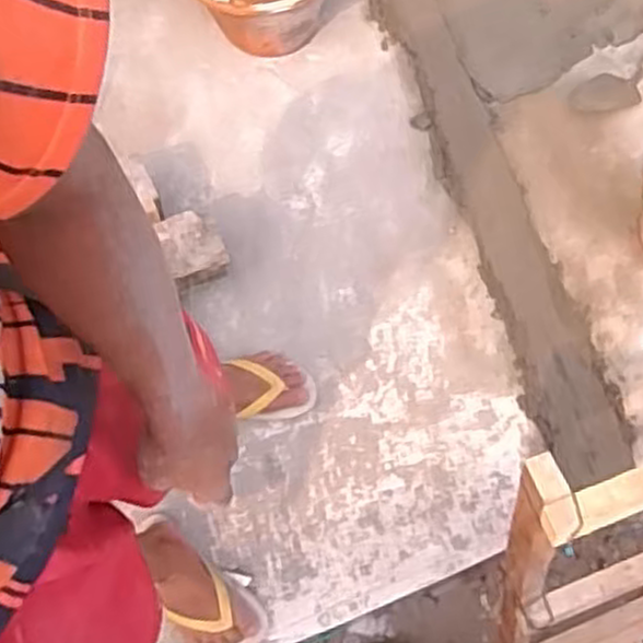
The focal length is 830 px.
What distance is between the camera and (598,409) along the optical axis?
1245 mm

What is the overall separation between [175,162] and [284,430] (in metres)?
0.53

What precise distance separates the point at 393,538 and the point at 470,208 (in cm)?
56.8

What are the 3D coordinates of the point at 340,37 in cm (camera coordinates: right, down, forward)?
(3.7, -54.4, 155.9)

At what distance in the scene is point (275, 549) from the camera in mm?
1300

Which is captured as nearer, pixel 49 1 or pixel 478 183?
pixel 49 1

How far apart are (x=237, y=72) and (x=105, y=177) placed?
1.23m

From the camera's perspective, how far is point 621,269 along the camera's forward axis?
1374 mm

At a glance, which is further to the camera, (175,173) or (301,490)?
(175,173)

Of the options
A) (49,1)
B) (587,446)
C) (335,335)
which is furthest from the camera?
(335,335)

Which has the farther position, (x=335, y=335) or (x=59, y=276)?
(x=335, y=335)

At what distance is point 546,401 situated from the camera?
1.28 metres

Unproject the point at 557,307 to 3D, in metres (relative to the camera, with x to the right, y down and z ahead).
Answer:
(0.391, -0.023, 1.370)

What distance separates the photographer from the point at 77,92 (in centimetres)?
30.0

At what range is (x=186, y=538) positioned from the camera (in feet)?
4.33

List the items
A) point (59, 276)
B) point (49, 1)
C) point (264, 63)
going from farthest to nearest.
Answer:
point (264, 63) > point (59, 276) > point (49, 1)

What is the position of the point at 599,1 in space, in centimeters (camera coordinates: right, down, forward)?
(52.2, -59.9, 150.0)

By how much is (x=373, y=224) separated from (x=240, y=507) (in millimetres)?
521

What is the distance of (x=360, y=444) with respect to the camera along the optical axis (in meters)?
1.35

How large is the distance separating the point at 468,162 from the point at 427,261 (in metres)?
0.21

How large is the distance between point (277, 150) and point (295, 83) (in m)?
0.14

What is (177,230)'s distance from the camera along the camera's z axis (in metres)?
1.32

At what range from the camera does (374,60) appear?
5.031 feet
